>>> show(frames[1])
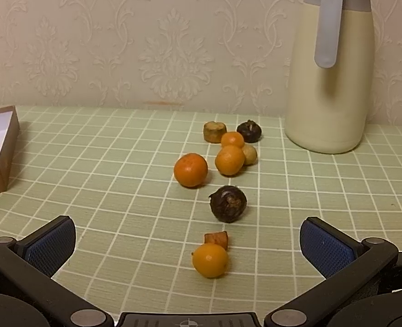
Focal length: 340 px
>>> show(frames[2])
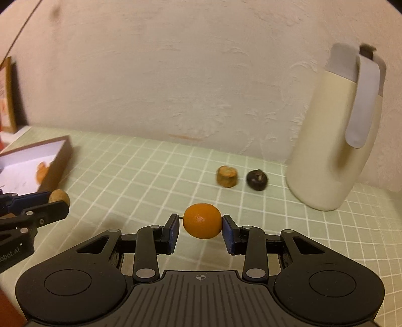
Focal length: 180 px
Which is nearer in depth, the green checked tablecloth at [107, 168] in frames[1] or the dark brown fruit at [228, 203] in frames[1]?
the dark brown fruit
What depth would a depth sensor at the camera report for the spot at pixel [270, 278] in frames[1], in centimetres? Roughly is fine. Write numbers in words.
thirty-one centimetres
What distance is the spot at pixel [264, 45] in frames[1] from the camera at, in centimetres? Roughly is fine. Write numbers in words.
fifty-six centimetres
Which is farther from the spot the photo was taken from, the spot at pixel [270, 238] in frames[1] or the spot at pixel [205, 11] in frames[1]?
the spot at pixel [205, 11] in frames[1]
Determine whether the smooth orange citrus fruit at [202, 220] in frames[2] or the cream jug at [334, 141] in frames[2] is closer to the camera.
the smooth orange citrus fruit
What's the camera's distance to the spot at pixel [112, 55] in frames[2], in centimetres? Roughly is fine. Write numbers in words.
thirty-four centimetres
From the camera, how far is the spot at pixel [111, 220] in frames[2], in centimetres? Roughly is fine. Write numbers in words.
twenty-five centimetres
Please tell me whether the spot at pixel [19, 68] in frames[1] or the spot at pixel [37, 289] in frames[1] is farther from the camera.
the spot at pixel [19, 68] in frames[1]
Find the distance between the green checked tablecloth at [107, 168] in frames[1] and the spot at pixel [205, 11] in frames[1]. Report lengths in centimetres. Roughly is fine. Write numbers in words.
thirty-one centimetres
